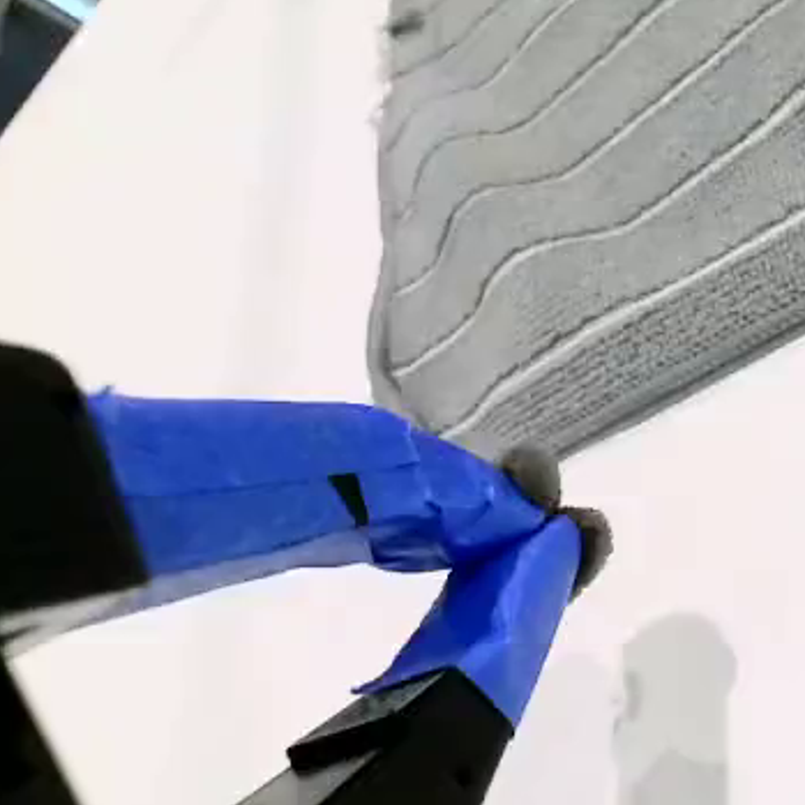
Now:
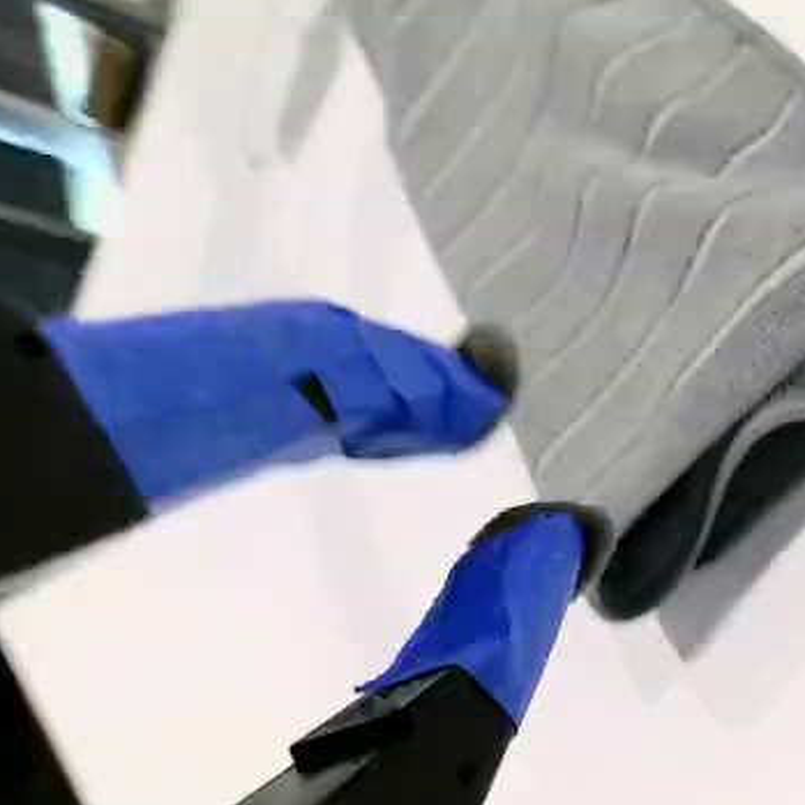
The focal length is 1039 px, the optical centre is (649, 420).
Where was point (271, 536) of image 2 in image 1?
[202, 182]
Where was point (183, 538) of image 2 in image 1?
[132, 158]
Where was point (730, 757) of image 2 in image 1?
hidden
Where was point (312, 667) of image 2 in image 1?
[187, 334]
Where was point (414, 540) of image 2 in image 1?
[320, 234]
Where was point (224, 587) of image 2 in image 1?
[147, 221]
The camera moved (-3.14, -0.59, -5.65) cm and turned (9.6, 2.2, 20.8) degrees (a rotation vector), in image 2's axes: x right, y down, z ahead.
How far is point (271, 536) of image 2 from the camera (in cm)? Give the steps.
In image 1: (202, 182)
Lens distortion: small
With the camera's turn undone = (202, 182) rotated by (-9.6, -2.2, -20.8) degrees = (135, 535)
Parallax in x = 135 - 271 = -136 px
Pixels from centre = 135 - 649 = -514 px
Depth = (focal length * move right - pixels from centre * move ahead) / parallax = (1039 * (-3.14) - (-514) * (-5.65)) / (-136) = (-3262.46 - 2904.1) / (-136) = -6166.56 / (-136) = 45.3 cm
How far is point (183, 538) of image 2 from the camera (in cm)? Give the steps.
In image 1: (132, 158)
Lens distortion: small
With the camera's turn undone = (132, 158) rotated by (-9.6, -2.2, -20.8) degrees = (60, 537)
Parallax in x = 60 - 183 = -123 px
Pixels from centre = 60 - 649 = -589 px
Depth = (focal length * move right - pixels from centre * move ahead) / parallax = (1039 * (-3.14) - (-589) * (-5.65)) / (-123) = (-3262.46 - 3327.85) / (-123) = -6590.31 / (-123) = 53.6 cm
